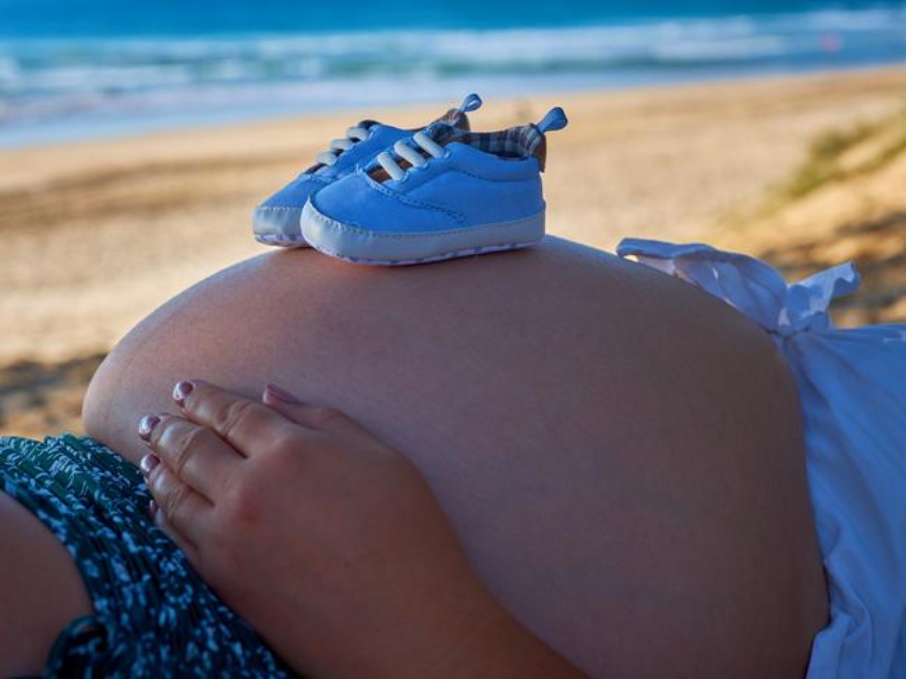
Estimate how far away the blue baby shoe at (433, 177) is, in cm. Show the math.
Edges: (300, 213), (542, 180)
Physical span parallel to the image plane ≈ 9.8 cm
Span in the image = sqrt((542 - 300)^2 + (213 - 180)^2) = 244 px
Focal length ≈ 1070 px
Depth = focal length * physical span / span in the image = 1070 * 9.8 / 244 = 43.0 cm
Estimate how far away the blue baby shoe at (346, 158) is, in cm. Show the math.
Edges: (265, 243), (473, 93)
Physical span parallel to the image plane ≈ 11.7 cm
Span in the image = sqrt((473 - 265)^2 + (243 - 93)^2) = 256 px
Depth = focal length * physical span / span in the image = 1070 * 11.7 / 256 = 48.9 cm
